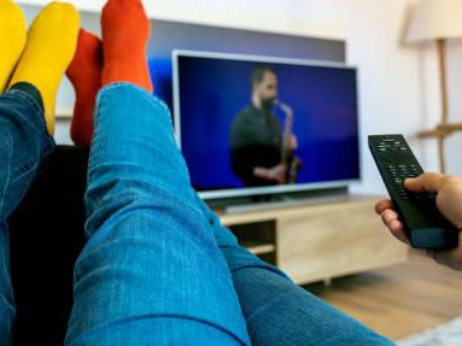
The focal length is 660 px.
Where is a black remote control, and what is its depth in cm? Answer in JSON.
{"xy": [408, 201], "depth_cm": 69.5}
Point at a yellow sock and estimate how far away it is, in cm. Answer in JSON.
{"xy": [48, 53], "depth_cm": 99.7}
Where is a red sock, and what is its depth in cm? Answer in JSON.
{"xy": [85, 86], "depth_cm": 108.5}
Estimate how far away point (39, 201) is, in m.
0.79
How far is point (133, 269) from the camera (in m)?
0.54
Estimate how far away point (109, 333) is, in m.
0.50
